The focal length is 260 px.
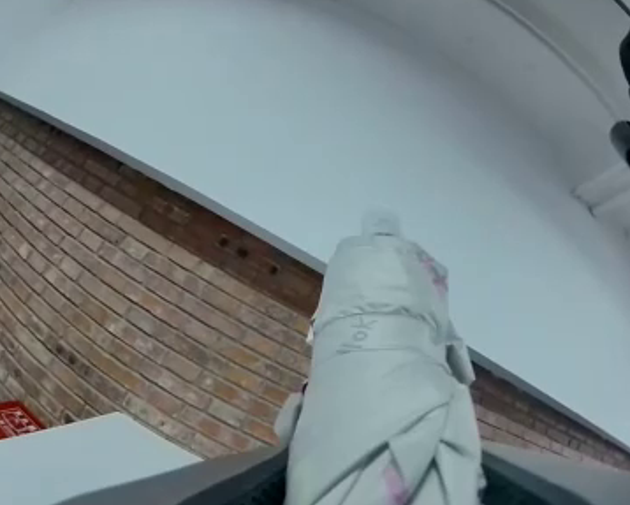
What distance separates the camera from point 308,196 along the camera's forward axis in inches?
35.47

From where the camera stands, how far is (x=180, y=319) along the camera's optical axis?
82.4 cm

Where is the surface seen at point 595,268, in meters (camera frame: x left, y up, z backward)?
(-1.683, 0.002, -1.078)

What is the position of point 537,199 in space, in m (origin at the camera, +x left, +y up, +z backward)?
(-1.181, 0.356, -1.159)

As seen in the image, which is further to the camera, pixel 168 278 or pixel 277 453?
pixel 168 278

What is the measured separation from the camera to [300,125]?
103.1cm

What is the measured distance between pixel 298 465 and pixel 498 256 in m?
1.16

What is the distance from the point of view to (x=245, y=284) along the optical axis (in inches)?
35.31

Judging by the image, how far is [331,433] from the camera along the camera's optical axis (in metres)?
0.07

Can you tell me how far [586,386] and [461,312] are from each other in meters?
0.90

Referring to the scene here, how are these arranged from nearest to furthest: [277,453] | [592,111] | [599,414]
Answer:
[277,453]
[599,414]
[592,111]

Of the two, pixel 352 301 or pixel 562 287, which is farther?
pixel 562 287

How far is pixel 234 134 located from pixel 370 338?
1.03 meters

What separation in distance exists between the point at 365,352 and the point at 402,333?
0.02 meters

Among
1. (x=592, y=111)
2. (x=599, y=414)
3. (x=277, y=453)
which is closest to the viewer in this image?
(x=277, y=453)

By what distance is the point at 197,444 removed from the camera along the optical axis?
0.67m

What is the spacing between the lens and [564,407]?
27.75 inches

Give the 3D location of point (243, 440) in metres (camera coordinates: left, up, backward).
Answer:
(0.245, -0.553, -0.689)

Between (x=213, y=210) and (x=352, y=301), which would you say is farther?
(x=213, y=210)

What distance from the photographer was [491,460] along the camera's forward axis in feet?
0.19

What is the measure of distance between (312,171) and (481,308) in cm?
78.2

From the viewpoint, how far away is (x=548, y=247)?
3.395ft

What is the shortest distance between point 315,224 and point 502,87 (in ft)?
5.63
